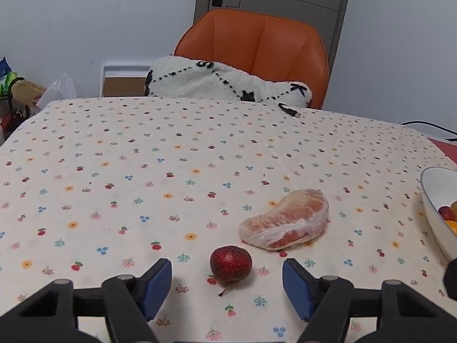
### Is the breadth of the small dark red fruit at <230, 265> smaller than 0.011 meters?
nope

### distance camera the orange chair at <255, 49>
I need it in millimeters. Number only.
828

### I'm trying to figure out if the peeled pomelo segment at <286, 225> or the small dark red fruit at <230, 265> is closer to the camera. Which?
small dark red fruit

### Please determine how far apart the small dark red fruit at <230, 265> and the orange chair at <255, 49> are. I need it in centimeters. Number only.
83.8

